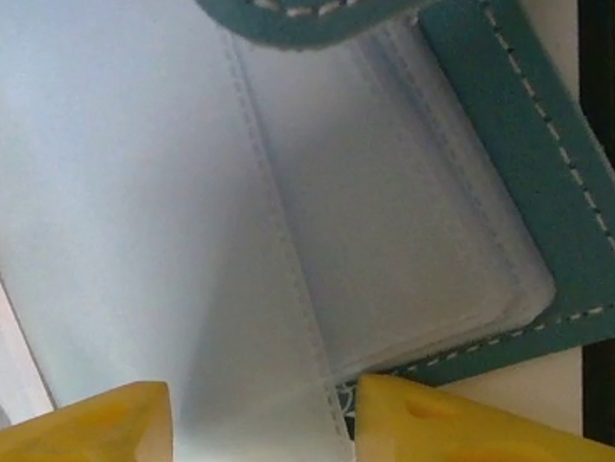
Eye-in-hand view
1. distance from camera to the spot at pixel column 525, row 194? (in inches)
It's roughly 3.2 in from the lens.
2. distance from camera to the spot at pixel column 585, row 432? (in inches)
Its depth is about 3.5 in.
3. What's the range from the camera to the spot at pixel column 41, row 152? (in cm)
Roughly 9.8 cm.
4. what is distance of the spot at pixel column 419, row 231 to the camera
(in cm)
Close to 8.4 cm.
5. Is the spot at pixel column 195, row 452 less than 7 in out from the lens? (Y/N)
Y.
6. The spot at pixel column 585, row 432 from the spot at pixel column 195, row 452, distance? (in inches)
Roughly 2.2 in in a straight line.
